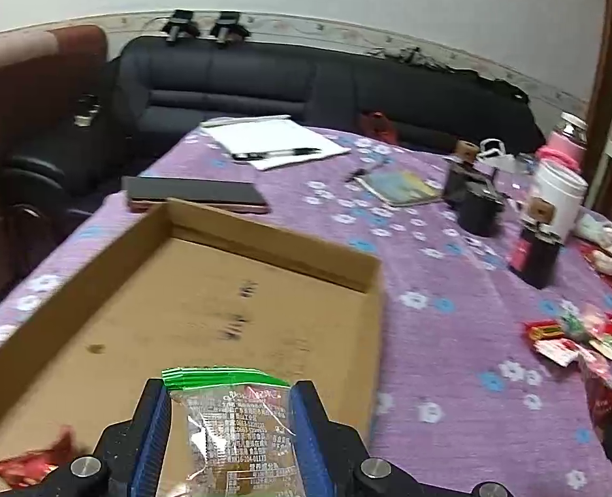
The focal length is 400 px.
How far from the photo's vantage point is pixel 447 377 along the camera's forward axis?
286 millimetres

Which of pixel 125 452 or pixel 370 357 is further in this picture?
pixel 370 357

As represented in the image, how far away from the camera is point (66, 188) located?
42.05 inches

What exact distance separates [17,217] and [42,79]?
52.2 cm

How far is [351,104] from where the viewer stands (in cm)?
144.1

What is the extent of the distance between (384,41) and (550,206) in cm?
142.8

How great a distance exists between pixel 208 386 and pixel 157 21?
1.82 metres

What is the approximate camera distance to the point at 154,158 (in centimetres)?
144.9

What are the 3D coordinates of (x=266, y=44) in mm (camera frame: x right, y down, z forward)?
(-126, -838, 1495)

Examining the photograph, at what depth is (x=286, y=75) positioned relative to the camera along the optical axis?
4.659 ft

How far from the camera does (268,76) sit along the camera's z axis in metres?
1.42

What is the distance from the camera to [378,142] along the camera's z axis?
27.59 inches

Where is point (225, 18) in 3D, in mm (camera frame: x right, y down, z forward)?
(-284, -959, 1444)

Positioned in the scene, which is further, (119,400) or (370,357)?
(370,357)

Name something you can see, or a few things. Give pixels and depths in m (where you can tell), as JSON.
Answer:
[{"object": "cardboard tray", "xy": [371, 292]}, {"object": "crumpled red wrapper", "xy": [31, 465], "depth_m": 0.136}]

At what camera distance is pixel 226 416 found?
4.43 inches

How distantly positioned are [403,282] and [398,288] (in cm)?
1.4

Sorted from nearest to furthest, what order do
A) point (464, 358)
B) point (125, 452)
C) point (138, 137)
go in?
point (125, 452)
point (464, 358)
point (138, 137)
